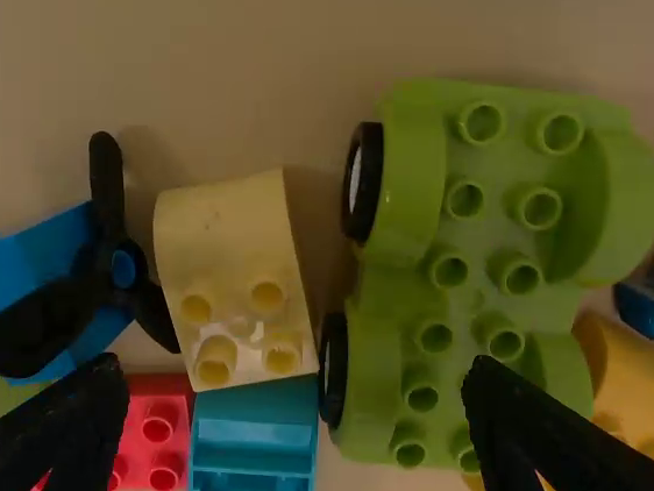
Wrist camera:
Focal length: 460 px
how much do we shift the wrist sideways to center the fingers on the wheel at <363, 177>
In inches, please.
Right by 0.6 in

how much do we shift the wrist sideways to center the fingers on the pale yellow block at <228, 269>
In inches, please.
Left by 0.6 in

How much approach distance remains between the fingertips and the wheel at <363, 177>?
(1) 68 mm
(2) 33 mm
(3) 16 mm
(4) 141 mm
(3) 16 mm

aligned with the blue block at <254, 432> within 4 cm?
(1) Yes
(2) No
(1) Yes

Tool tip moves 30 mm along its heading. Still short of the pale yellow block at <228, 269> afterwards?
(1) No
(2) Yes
(1) No

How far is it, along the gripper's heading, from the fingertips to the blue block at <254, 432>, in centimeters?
0.9 cm

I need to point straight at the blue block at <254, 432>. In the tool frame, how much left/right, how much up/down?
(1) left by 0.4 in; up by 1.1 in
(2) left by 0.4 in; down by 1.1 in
(2) left by 0.4 in; down by 1.1 in

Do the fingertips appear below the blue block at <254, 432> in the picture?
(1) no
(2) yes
(1) no

